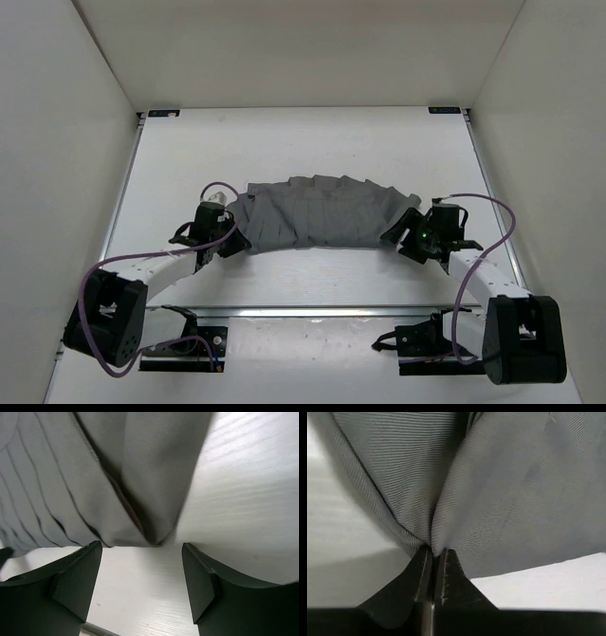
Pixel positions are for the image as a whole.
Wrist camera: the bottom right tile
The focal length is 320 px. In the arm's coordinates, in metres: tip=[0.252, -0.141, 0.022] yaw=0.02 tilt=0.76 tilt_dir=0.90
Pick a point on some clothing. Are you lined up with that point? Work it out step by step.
Clothing: pixel (561, 444)
Going straight down, the gripper lands at: (428, 548)
Error right in the picture ≈ 0.082 m
Error up in the picture ≈ 0.046 m
Picture right, in the arm's axes = (cos(yaw), sin(yaw)) = (cos(0.02), sin(0.02)) = (1.000, 0.020)
Picture up, in the arm's axes = (-sin(yaw), cos(yaw)) = (-0.020, 1.000)
Move = error right · picture right + error up · picture up = 0.082 · (1.000, 0.020) + 0.046 · (-0.020, 1.000) = (0.081, 0.048) m
Goal = tip + move = (0.252, -0.141) + (0.081, 0.048) = (0.333, -0.093) m
Length of the move = √(0.081² + 0.048²) = 0.094 m
Lined up (within 0.02 m)? 0.094 ≥ 0.02, so no
